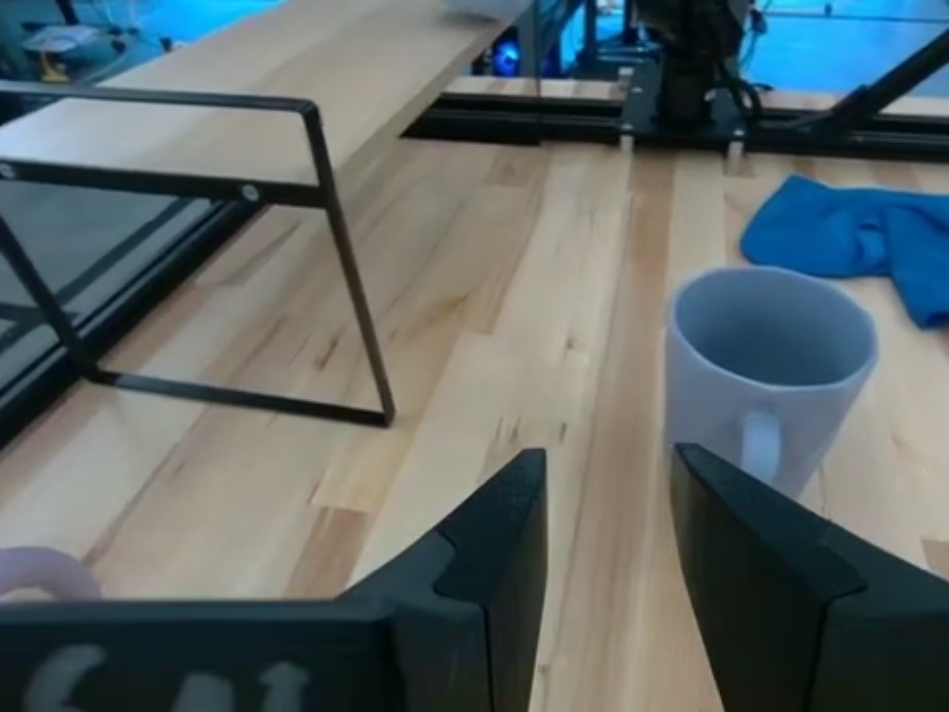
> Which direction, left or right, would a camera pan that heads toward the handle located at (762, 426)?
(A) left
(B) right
B
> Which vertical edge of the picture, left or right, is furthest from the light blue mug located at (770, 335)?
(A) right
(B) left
B
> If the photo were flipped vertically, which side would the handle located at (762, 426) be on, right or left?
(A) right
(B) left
A
